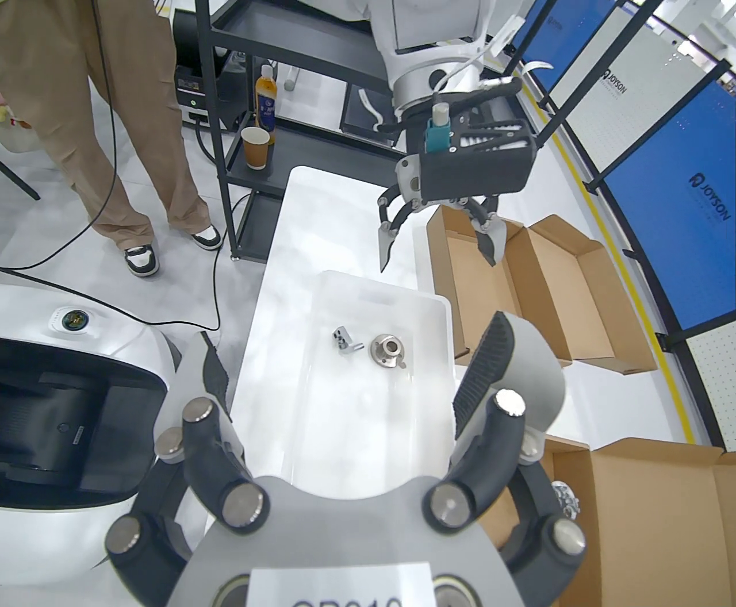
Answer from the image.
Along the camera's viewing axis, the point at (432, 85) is 214 millimetres out.
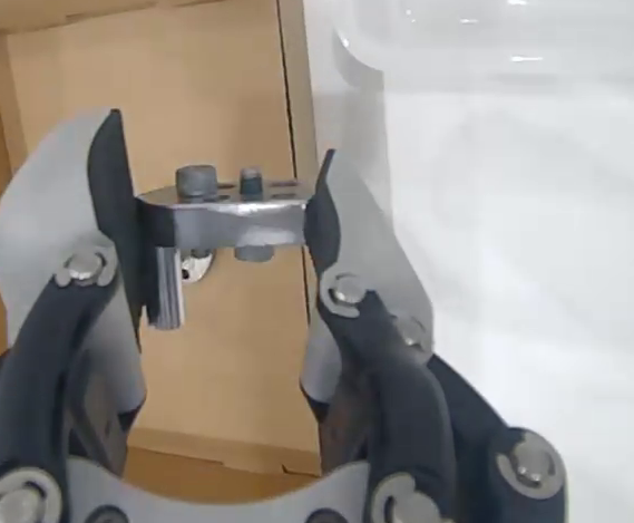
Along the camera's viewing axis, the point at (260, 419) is 337 millimetres out.
